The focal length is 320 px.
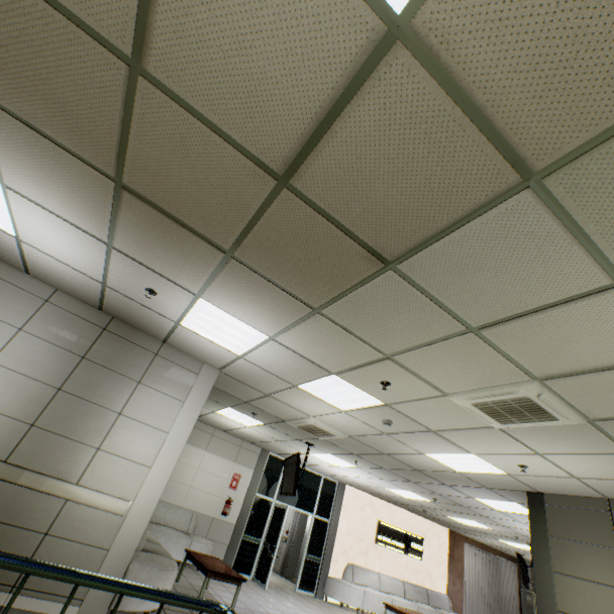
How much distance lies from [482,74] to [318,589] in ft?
42.3

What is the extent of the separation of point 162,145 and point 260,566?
10981 millimetres

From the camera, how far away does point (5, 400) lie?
397 centimetres

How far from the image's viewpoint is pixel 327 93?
1651mm

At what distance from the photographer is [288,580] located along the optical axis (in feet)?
36.6

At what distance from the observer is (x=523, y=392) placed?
3267 millimetres

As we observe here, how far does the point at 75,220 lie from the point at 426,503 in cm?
1169

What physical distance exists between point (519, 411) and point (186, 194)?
4035 mm

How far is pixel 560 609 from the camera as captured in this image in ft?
16.3

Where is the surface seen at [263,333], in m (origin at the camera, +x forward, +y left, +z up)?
(3.99, 0.54, -0.33)

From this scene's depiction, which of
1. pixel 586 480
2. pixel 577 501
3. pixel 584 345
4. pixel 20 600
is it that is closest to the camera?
pixel 584 345

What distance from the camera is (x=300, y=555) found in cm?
1299

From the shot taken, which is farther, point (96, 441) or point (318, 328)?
point (96, 441)

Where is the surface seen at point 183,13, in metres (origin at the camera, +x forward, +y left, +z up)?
(1.55, 0.59, 1.39)

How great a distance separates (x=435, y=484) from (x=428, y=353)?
20.2 feet

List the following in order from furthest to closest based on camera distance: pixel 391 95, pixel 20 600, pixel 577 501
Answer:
pixel 577 501, pixel 20 600, pixel 391 95

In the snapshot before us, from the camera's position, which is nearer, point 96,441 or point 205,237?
point 205,237

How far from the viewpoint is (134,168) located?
7.90 feet

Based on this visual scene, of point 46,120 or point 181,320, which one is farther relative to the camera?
point 181,320

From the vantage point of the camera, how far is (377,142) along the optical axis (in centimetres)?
178

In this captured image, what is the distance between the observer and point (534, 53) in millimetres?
1322

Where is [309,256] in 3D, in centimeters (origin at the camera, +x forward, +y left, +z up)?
(263, -2, 41)

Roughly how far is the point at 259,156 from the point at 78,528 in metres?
4.80
